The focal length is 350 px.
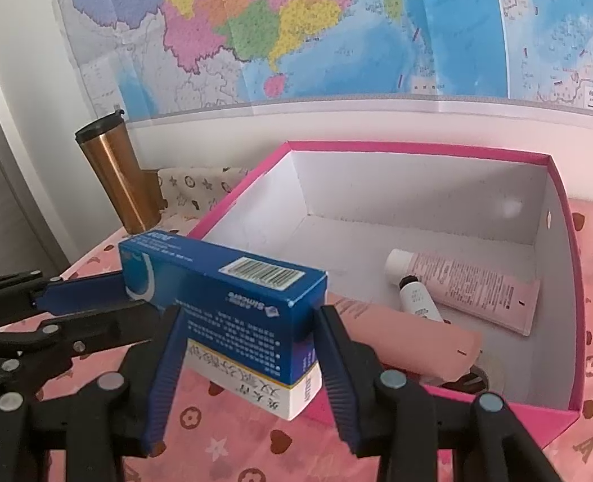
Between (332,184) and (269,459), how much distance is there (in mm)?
292

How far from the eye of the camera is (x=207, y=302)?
5.10 inches

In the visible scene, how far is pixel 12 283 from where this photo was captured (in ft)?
0.490

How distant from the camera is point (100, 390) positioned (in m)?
0.067

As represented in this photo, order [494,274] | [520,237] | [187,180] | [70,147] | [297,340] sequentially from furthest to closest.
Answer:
[70,147]
[187,180]
[520,237]
[494,274]
[297,340]

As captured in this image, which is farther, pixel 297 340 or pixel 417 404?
pixel 297 340

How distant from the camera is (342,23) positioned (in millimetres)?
309

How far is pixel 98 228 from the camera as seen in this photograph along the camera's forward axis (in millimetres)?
1017

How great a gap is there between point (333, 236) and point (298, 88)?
18.0cm

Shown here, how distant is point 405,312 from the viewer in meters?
0.258

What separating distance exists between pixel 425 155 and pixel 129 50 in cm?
49.6

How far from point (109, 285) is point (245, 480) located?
16.5 cm

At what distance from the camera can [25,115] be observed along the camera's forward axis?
0.878 m

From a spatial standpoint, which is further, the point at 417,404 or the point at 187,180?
the point at 187,180

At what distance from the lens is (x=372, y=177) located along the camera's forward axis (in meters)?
0.364

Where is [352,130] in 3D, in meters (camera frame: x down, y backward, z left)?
(-0.126, -0.386, -0.067)

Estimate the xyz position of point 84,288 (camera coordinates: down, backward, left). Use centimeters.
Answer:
(2.7, -16.0, 11.3)
